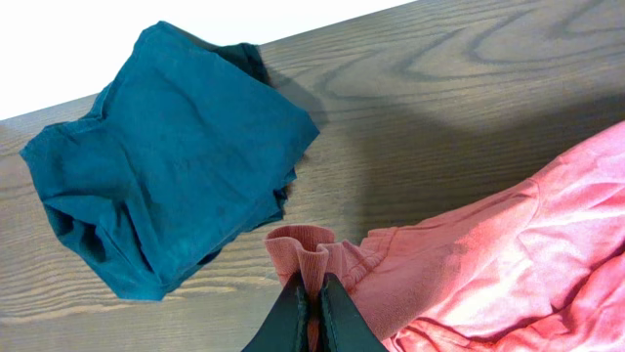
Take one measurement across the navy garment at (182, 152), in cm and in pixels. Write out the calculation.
Actual size ≈ 32.0 cm
Edges: (79, 254), (265, 71)
Apparent size = √((265 − 79)² + (254 − 71)²) = 261 px
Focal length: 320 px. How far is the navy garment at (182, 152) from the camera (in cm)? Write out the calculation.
Depth = focal length × actual size / apparent size = 320 × 32.0 / 261 = 39.2 cm
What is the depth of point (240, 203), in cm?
32.8
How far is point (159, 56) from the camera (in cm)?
39.9
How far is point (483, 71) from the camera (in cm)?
40.6
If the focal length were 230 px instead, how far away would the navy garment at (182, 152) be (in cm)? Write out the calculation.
Depth = focal length × actual size / apparent size = 230 × 32.0 / 261 = 28.2 cm
